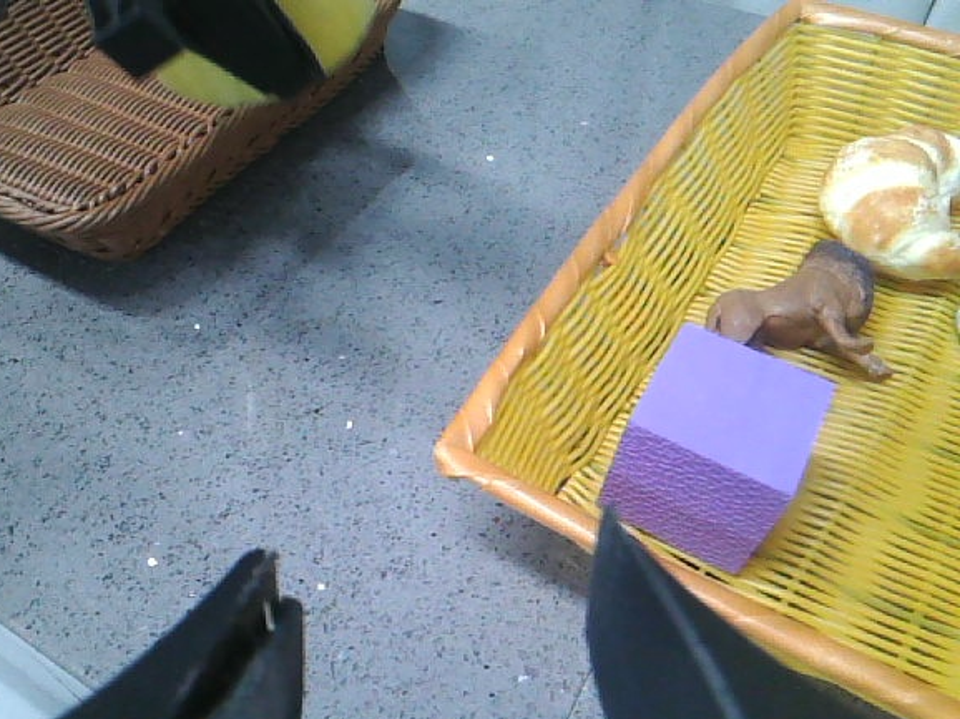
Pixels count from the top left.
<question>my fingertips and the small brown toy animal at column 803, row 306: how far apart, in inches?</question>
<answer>Looks like 12.8 in.</answer>
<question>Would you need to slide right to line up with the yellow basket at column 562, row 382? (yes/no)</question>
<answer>yes</answer>
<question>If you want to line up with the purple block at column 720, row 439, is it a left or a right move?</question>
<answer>From what I can see, right.</answer>
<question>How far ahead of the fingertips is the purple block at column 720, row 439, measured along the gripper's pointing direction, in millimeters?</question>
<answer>Something like 167 mm.</answer>
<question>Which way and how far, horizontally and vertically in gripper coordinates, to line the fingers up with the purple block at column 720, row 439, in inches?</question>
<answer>The alignment correction needed for the purple block at column 720, row 439 in the end effector's frame is 4.0 in to the right and 2.0 in down.</answer>
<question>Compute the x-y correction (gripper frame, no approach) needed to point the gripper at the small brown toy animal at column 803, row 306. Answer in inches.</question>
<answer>It's 6.7 in to the right and 1.2 in down.</answer>
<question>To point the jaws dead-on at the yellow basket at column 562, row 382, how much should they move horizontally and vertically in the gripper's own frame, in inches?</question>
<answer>To center the yellow basket at column 562, row 382 on the tool axis, the gripper moves 2.1 in to the right and 2.0 in down.</answer>
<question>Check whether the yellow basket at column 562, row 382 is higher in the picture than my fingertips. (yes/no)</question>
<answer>Yes.</answer>
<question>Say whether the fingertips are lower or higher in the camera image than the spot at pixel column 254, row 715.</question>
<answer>In the camera image, the fingertips appear higher than the spot at pixel column 254, row 715.</answer>
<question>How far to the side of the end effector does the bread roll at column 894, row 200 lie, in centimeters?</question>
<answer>About 22.5 cm to the right.</answer>
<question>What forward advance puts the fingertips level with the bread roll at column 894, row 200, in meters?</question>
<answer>Something like 0.312 m.</answer>
